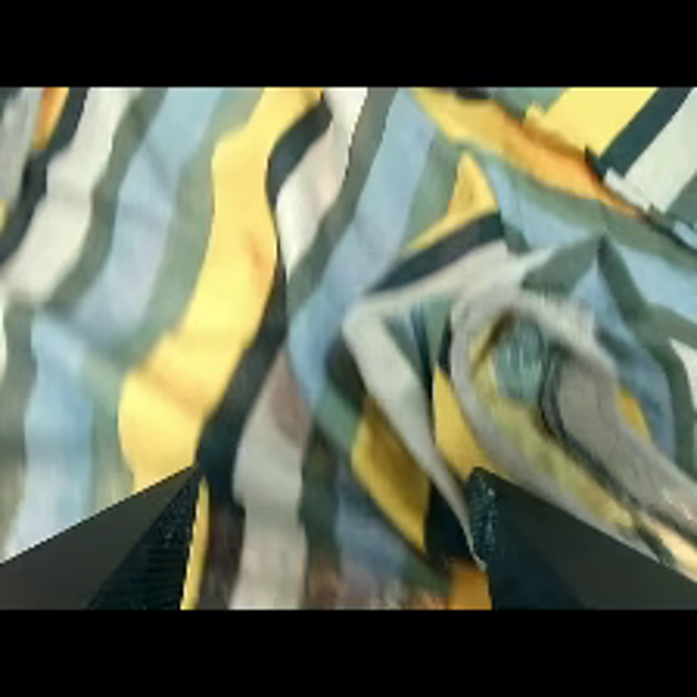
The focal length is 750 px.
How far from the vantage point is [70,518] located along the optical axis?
0.873 ft

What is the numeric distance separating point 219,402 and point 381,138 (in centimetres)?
13.8

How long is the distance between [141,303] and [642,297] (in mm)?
201

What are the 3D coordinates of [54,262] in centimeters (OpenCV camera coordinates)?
(-11.0, -4.0, 30.3)

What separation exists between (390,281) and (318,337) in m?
0.04

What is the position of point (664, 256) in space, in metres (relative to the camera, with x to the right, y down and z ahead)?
(0.143, -0.044, 0.315)

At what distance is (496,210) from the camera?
316mm

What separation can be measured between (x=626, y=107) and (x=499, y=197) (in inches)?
3.09

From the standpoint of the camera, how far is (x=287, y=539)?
26.7 centimetres

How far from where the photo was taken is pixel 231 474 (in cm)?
27.4

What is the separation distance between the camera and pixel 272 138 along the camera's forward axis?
32.6cm

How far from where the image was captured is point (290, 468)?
0.28 meters

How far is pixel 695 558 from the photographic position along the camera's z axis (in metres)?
0.27

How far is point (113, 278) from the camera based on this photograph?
302mm

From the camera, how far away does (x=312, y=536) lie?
268 mm

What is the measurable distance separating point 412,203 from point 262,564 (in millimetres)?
160

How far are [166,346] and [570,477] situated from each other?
0.16m

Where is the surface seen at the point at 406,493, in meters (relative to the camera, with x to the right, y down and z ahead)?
(0.030, 0.048, 0.274)
